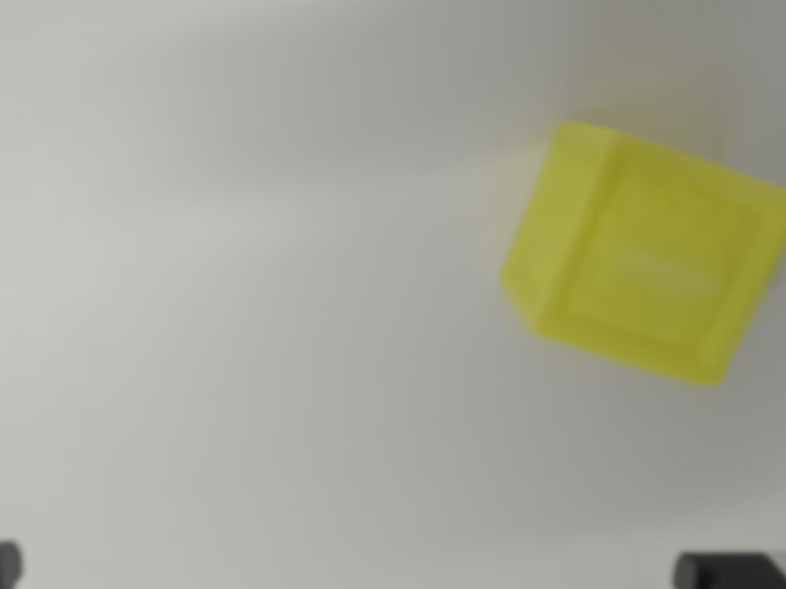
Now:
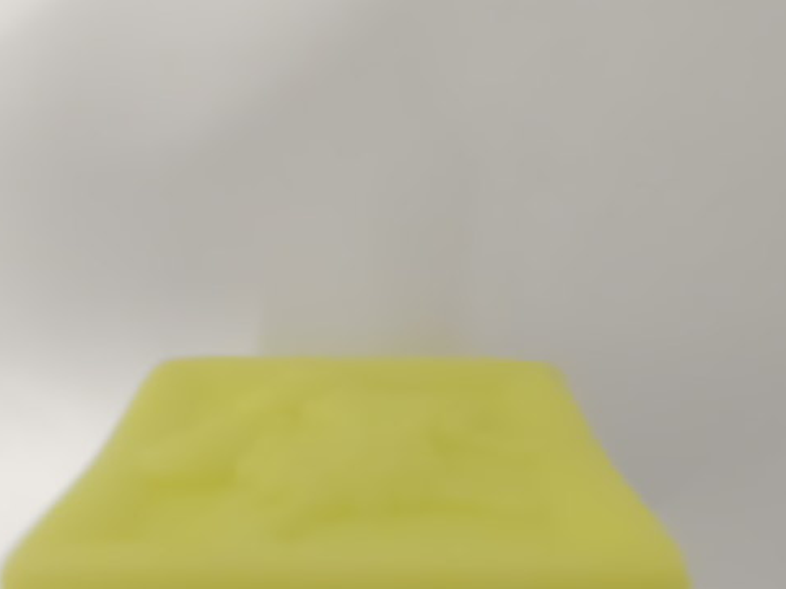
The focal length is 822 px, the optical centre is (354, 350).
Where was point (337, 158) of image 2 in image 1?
[665, 57]
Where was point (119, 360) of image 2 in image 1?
[519, 124]
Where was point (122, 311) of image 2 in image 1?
[533, 100]
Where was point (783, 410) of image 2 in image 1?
out of view
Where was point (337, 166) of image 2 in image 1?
[664, 61]
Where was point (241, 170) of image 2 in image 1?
[620, 48]
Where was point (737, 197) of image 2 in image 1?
out of view
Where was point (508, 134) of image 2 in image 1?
[745, 72]
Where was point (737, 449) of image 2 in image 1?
out of view
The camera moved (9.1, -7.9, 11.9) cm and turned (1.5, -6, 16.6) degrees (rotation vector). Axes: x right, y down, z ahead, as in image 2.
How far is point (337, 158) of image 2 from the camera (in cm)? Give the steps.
Match in image 1: (665, 57)
Lens distortion: small
Without the rotation = (665, 57) rotated by (-1.5, 6, -16.6) degrees = (664, -22)
Disparity in x = 664 - 337 = 327 px
Pixels from centre = 664 - 354 = 310 px
Depth = (focal length · move right - pixels from centre · move ahead) / disparity = (822 · 9.1 - 310 · 11.9) / 327 = (7480.2 - 3689) / 327 = 3791.2 / 327 = 11.6 cm
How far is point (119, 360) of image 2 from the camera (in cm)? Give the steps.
Match in image 1: (519, 124)
Lens distortion: small
Without the rotation = (519, 124) rotated by (-1.5, 6, -16.6) degrees = (538, 91)
Disparity in x = 538 - 119 = 419 px
Pixels from centre = 538 - 354 = 184 px
Depth = (focal length · move right - pixels from centre · move ahead) / disparity = (822 · 9.1 - 184 · 11.9) / 419 = (7480.2 - 2189.6) / 419 = 5290.6 / 419 = 12.6 cm
